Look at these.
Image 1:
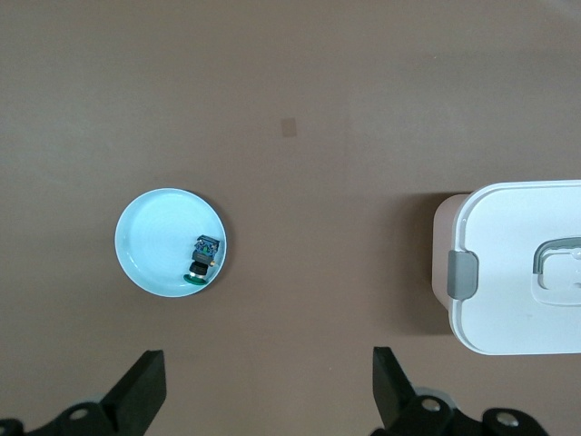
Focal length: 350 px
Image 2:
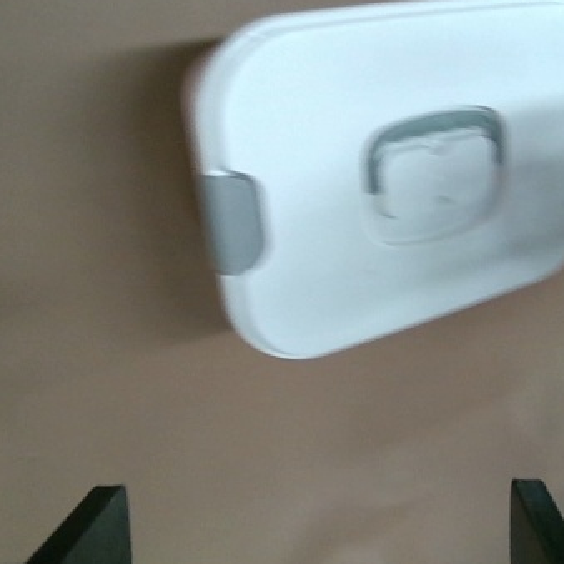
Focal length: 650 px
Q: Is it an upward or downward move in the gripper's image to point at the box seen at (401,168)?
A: Shift up, then it points at the box seen at (401,168).
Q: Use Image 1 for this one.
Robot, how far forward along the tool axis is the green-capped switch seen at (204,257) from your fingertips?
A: Approximately 409 mm.
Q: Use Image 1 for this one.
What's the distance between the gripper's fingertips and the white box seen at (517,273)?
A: 419 mm, roughly.
